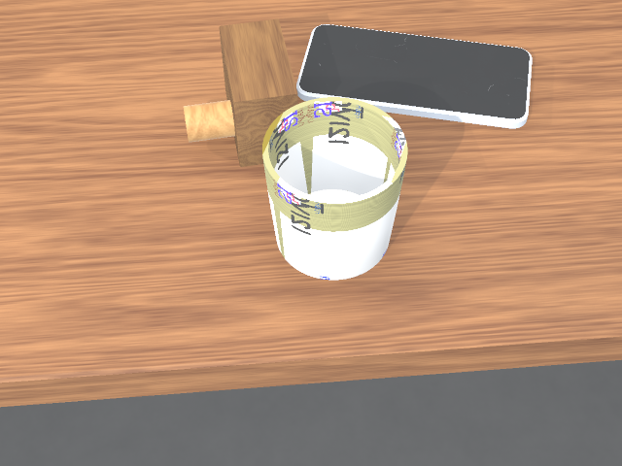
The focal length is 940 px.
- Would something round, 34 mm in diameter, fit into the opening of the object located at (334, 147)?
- yes
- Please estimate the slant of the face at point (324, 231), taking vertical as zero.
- about 4 deg
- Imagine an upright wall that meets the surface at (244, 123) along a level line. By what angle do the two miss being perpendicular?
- about 90 deg
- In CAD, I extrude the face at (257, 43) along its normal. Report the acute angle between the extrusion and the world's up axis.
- about 0 deg
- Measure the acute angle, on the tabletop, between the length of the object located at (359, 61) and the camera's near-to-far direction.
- about 79 deg
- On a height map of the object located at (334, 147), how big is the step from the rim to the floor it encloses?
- about 69 mm
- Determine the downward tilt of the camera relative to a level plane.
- about 52 deg
